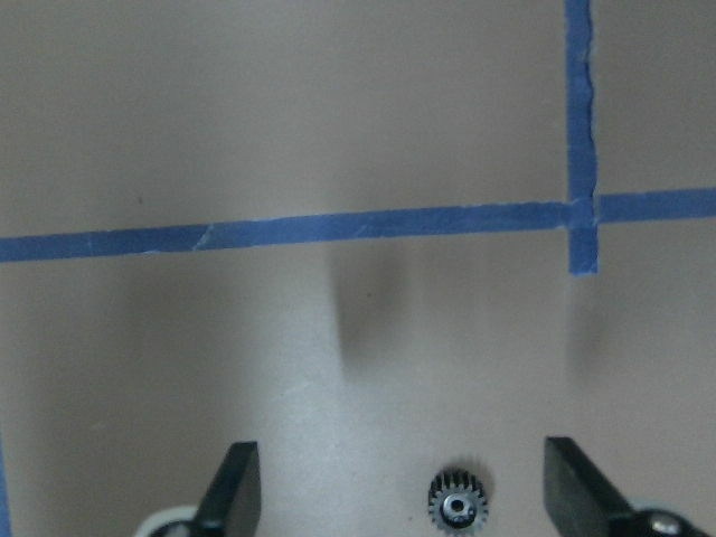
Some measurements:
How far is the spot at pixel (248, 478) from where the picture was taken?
14.8 centimeters

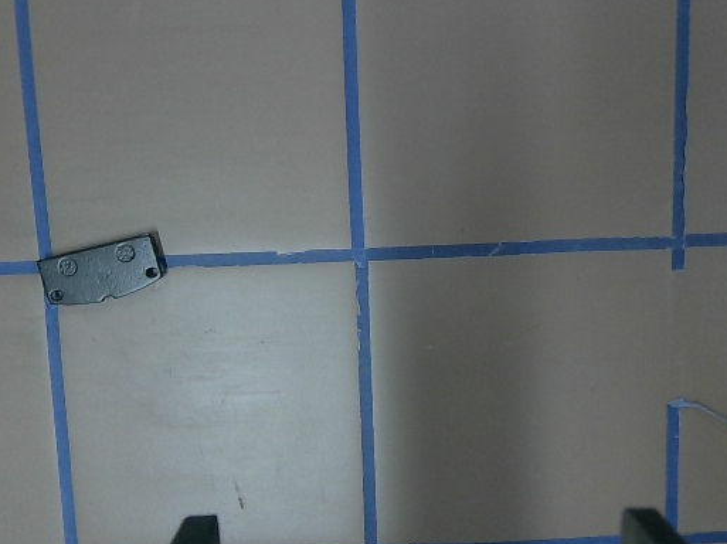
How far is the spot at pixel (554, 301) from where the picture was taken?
50.7 centimeters

